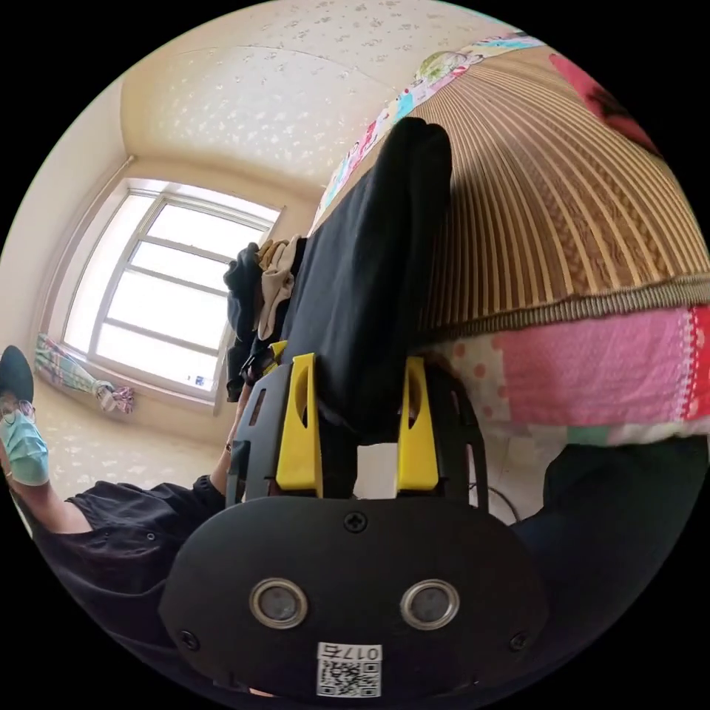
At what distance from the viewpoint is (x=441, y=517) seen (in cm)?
4.3

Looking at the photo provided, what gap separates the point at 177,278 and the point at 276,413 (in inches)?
85.41

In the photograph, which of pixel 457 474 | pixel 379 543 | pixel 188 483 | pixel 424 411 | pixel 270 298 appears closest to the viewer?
pixel 379 543

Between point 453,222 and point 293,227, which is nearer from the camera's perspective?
point 453,222

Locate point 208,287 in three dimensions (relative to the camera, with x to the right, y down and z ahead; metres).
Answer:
(-1.313, -0.664, 1.501)

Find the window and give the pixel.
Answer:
(163, 288)

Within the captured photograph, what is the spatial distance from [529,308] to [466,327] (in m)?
0.047

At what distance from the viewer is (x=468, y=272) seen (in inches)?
5.40

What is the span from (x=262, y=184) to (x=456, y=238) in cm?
237.8

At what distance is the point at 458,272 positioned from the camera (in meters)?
0.145

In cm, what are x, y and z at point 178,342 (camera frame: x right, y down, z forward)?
(-151.9, -17.1, 137.9)

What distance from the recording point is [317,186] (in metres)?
1.554

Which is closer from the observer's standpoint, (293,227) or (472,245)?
(472,245)

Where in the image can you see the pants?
(370,281)

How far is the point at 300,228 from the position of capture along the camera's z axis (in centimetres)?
170.1

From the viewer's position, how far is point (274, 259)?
2.083 feet

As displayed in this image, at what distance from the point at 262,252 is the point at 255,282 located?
0.597ft

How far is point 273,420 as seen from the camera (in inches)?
3.09

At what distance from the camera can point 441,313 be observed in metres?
0.155

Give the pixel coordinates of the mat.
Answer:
(562,214)
